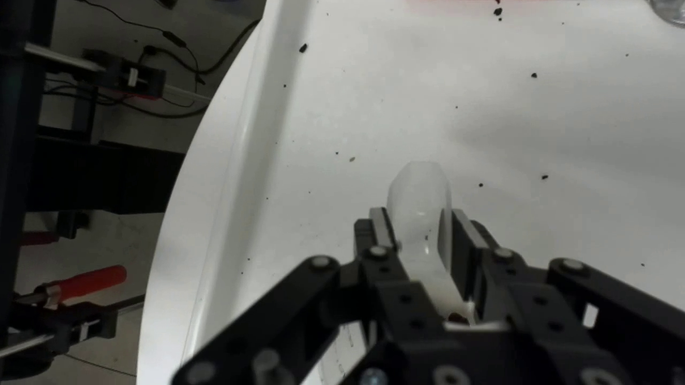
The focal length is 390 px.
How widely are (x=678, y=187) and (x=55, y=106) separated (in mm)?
1661

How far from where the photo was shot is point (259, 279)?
0.28 m

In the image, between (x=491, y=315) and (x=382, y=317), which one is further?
(x=491, y=315)

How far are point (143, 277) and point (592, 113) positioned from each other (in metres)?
1.33

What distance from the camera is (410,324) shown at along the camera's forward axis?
88mm

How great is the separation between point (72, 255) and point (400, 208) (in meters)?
1.55

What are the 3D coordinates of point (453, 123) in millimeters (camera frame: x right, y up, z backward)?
(69, 43, -242)

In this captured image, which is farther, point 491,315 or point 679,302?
point 679,302

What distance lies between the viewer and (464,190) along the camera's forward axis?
0.24m

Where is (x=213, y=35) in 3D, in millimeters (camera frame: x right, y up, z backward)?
(-382, 473, -1176)

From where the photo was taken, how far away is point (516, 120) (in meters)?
0.23

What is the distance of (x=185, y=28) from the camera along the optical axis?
120.8cm

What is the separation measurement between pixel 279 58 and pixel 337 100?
48mm

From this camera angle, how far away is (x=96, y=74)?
0.28 metres

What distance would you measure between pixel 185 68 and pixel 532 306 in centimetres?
129.7

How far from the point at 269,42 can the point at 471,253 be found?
191 millimetres

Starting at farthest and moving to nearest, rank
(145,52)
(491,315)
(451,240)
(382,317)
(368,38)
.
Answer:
(145,52)
(368,38)
(451,240)
(491,315)
(382,317)

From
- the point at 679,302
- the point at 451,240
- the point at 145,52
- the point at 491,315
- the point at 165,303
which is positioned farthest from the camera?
the point at 145,52

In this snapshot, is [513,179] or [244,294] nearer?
[513,179]

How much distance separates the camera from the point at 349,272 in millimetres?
125

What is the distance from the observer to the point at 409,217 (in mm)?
164

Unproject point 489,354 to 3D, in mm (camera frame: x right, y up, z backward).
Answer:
(33, -36, -87)

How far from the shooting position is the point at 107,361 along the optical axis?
4.160 ft
